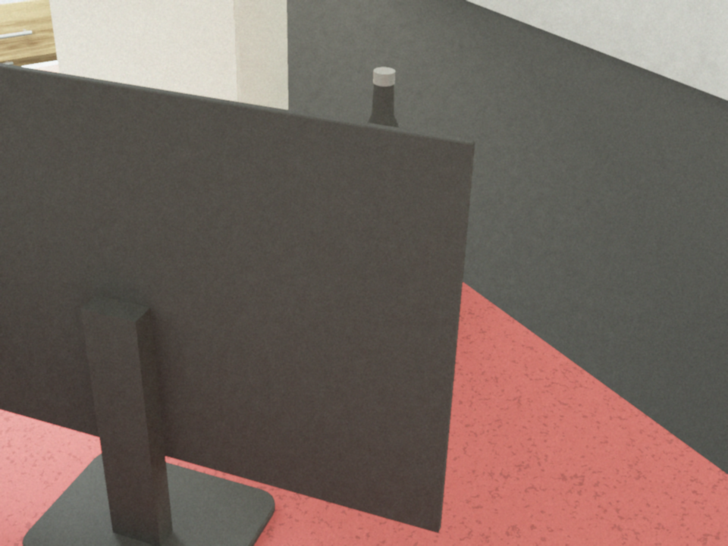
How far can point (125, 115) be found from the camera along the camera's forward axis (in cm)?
78.7

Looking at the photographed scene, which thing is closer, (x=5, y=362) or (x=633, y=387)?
(x=5, y=362)

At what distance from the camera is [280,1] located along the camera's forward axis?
1.419 meters

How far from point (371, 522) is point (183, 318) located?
0.328 m

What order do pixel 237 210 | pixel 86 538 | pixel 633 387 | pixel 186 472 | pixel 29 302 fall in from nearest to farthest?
pixel 237 210
pixel 29 302
pixel 86 538
pixel 186 472
pixel 633 387

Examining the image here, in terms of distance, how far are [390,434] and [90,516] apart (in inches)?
14.61

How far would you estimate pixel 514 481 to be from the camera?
3.615ft

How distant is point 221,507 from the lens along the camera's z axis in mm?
1042

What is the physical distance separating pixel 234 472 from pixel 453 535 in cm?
24.7

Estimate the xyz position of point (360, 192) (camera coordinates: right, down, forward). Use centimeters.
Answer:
(-0.3, -6.0, 74.5)

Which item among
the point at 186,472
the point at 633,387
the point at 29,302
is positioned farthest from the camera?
the point at 633,387

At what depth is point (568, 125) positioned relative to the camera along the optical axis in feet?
13.445

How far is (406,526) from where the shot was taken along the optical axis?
3.408ft

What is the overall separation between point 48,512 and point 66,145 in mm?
418

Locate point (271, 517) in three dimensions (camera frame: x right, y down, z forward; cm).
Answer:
(-9.8, 25.7, 104.1)

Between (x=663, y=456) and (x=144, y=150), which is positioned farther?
(x=663, y=456)

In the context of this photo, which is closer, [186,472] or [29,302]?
[29,302]

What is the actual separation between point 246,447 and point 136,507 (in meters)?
0.146

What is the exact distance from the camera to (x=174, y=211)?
81.6cm

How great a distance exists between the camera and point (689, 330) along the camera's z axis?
2.794 m

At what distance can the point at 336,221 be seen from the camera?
2.511 ft

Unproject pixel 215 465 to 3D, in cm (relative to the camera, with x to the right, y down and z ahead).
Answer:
(-14.1, 18.3, 94.5)

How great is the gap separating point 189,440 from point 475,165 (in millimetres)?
2901
